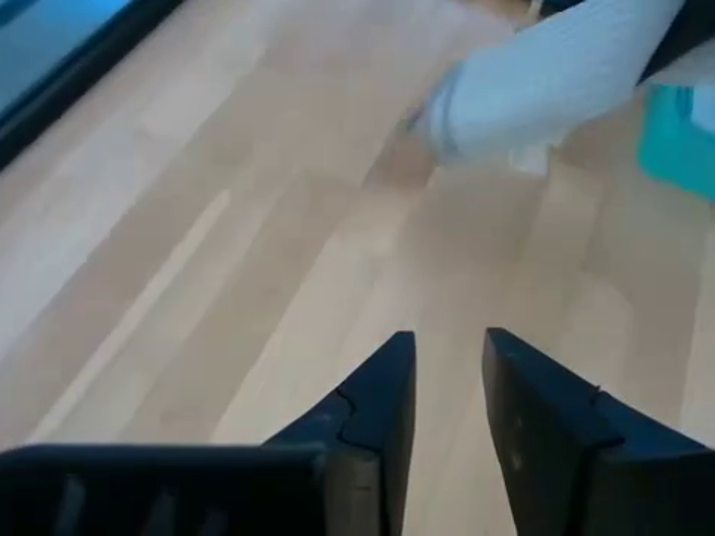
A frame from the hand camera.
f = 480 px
greater camera distance (pixel x=632, y=112, pixel x=562, y=125) = pixel x=632, y=112
pixel x=461, y=514 distance from lens (inches) = 11
pixel x=534, y=432 depth value (inches) = 3
